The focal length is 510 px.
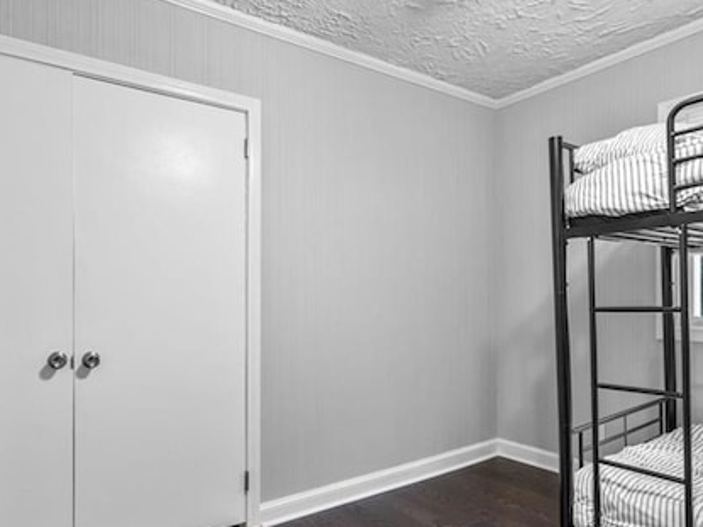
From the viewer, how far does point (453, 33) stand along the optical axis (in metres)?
2.74

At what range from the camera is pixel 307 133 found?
2.74m

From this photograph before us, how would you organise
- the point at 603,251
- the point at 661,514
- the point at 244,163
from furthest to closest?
the point at 603,251
the point at 244,163
the point at 661,514

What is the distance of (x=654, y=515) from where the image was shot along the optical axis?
1.69 m

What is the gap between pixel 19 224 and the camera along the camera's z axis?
1.89 meters

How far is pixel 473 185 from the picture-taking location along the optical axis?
11.6ft

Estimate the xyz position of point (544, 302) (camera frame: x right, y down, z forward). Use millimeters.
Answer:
(1218, 256, 3295)

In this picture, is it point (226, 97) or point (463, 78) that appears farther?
point (463, 78)

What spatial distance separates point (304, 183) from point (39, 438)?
5.45ft

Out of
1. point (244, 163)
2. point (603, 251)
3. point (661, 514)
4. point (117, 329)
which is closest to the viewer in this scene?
point (661, 514)

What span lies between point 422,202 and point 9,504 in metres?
2.57

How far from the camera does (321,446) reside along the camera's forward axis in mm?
2673

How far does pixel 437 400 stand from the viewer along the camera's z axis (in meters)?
3.22

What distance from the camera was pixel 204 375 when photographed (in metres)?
2.30

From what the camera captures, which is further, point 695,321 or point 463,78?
point 463,78

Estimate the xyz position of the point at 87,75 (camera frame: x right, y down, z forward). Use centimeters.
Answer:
(-106, -75, 208)

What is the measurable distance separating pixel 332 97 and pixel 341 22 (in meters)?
0.37

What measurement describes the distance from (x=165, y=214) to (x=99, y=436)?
969mm

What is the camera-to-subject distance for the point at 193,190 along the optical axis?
7.58 ft

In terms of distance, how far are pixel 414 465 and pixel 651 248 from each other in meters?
1.79

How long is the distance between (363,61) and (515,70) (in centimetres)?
93

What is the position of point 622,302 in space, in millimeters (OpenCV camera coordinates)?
(1505, 226, 2917)
